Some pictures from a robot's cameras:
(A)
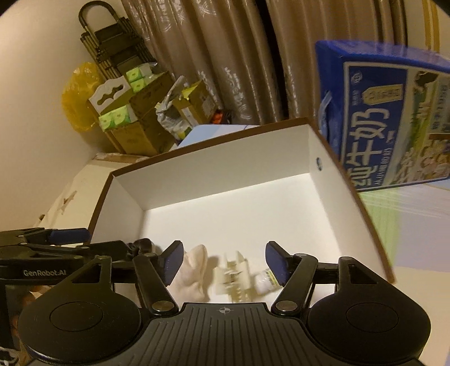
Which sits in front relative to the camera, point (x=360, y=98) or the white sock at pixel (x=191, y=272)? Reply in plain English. Point (x=360, y=98) is nearer the lens.
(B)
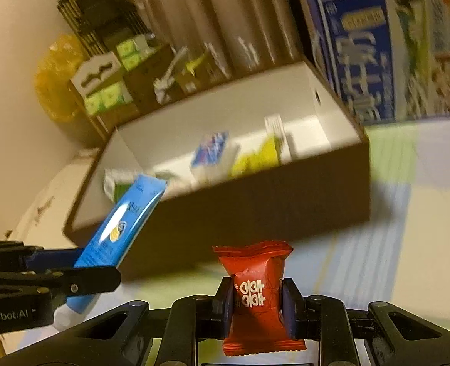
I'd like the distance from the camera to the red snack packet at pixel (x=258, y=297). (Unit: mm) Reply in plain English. Estimated at 122 mm.
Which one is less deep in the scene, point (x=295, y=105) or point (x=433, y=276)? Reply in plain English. Point (x=433, y=276) sits closer.
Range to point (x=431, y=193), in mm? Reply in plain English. It's roughly 283 mm from the lens.
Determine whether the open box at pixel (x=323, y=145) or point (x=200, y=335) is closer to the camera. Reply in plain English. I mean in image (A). Point (x=200, y=335) is nearer.
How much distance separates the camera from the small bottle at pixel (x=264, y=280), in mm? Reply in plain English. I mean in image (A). Close to 238 mm.
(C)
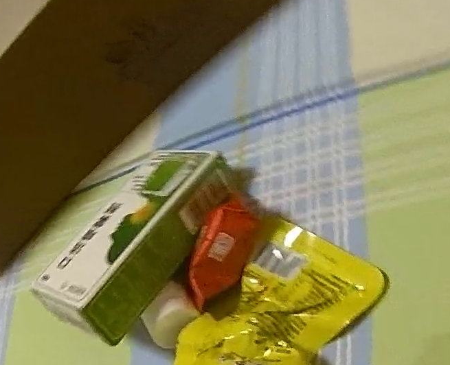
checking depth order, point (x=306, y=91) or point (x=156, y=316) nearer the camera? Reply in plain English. Point (x=156, y=316) is in front.
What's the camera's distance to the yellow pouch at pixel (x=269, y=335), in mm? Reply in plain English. About 215 mm.
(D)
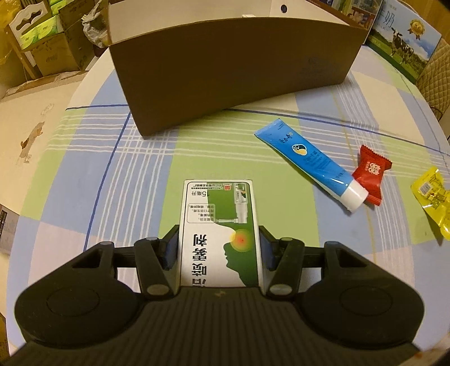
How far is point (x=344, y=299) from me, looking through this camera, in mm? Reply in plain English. I'd say 49 mm.
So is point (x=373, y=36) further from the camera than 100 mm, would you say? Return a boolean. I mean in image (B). True
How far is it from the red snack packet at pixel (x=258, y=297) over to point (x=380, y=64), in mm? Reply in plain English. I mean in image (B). Just about 360 mm.
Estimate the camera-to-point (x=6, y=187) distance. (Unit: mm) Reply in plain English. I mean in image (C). Its depth is about 362 mm.
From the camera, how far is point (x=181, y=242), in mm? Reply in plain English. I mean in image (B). It's about 304 mm away.
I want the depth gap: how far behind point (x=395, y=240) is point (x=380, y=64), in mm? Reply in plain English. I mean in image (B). Around 69 mm deeper.
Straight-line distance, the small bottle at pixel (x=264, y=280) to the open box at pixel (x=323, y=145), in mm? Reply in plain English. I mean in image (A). roughly 182 mm
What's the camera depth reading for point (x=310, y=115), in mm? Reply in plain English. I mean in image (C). The depth is 286 mm.
